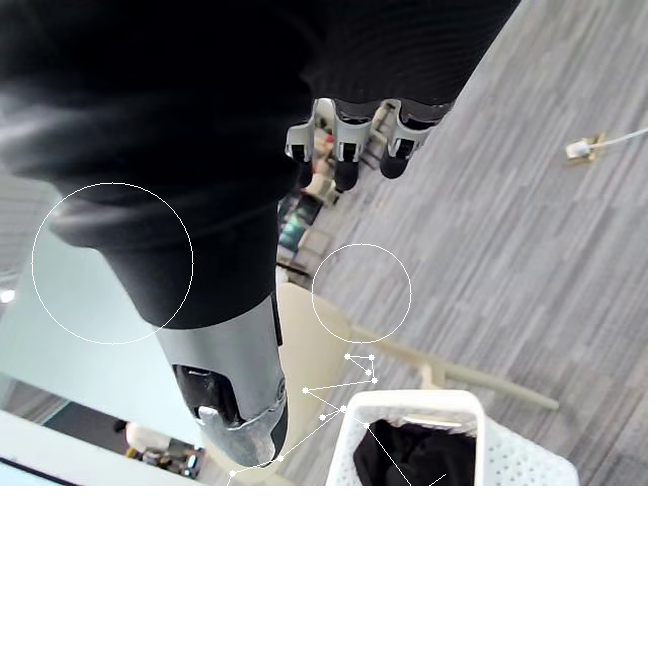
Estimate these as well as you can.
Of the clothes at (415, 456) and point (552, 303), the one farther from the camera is point (552, 303).
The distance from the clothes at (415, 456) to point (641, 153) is 39 inches.
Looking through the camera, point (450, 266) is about 54 inches away.
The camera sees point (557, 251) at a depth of 36 inches.
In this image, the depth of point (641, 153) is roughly 31 inches.
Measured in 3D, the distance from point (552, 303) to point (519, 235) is 12 inches.
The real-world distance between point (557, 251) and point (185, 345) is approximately 44 inches.
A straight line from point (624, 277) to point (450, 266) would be 27 inches long.
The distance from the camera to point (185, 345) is 3 inches.
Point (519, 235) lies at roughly 42 inches from the camera.
